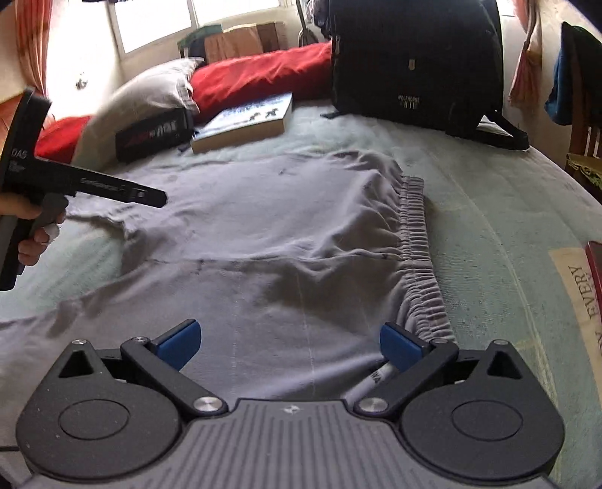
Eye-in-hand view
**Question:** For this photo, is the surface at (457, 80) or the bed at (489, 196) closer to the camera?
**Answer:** the bed at (489, 196)

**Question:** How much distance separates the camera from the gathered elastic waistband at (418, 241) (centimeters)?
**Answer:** approx. 19.4 centimeters

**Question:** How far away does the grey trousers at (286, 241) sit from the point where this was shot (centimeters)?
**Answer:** approx. 21.9 centimeters

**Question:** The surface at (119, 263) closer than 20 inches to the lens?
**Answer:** yes

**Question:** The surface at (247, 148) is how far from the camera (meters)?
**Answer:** approx. 0.420 meters

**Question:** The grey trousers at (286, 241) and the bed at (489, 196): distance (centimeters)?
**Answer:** approx. 22.6 centimeters

